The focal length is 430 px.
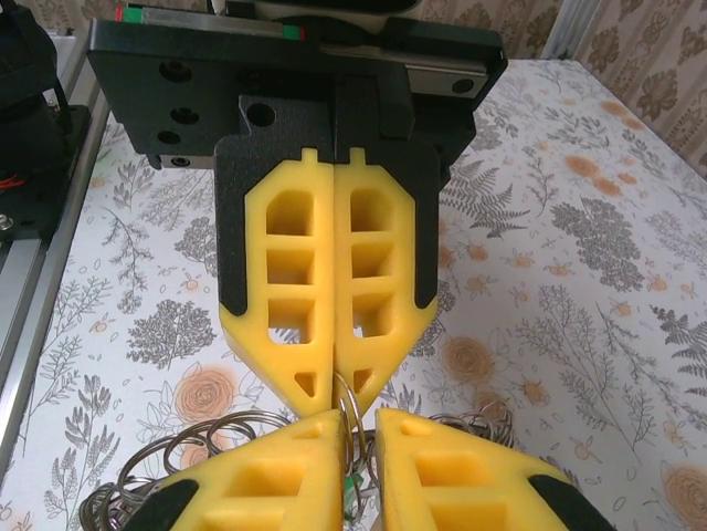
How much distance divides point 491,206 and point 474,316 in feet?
0.484

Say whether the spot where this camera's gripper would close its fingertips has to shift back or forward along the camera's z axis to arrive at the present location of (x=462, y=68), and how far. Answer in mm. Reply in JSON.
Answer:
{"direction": "forward", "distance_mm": 28}

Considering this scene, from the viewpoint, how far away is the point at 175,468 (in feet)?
0.866

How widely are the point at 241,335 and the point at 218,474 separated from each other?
1.32 inches

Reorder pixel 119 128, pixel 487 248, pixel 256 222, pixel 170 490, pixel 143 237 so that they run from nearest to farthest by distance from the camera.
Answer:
pixel 170 490 → pixel 256 222 → pixel 143 237 → pixel 487 248 → pixel 119 128

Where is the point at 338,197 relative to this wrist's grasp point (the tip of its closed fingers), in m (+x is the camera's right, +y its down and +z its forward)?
(-0.005, -0.051, 0.007)

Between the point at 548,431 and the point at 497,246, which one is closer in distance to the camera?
the point at 548,431

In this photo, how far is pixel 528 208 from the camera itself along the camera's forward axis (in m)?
0.461

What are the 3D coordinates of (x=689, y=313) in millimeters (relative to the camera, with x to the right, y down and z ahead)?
(304, 44, 389)

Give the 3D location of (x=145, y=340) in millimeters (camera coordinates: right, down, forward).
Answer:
(-157, 56, 319)

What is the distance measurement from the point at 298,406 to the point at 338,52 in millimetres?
89

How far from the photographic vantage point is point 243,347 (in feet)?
0.309

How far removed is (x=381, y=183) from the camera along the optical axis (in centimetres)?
10.3

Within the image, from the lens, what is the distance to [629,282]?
1.331 ft

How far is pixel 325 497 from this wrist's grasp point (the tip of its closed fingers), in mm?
35

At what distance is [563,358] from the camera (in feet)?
1.130

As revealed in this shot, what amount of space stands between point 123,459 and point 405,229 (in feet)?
0.850

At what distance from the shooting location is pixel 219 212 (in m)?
0.094

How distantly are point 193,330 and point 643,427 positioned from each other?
34.3 cm

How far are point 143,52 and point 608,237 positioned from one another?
46.6 cm

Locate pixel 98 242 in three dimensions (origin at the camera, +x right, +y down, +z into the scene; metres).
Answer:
(-0.224, -0.019, 0.372)

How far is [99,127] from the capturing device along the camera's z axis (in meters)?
0.476

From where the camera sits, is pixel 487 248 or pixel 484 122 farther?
pixel 484 122

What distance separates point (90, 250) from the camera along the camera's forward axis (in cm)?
36.6

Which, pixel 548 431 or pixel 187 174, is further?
pixel 187 174

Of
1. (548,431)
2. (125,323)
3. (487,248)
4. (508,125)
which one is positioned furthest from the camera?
(508,125)

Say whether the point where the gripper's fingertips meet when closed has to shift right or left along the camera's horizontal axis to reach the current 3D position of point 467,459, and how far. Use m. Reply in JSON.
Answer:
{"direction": "right", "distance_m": 0.017}
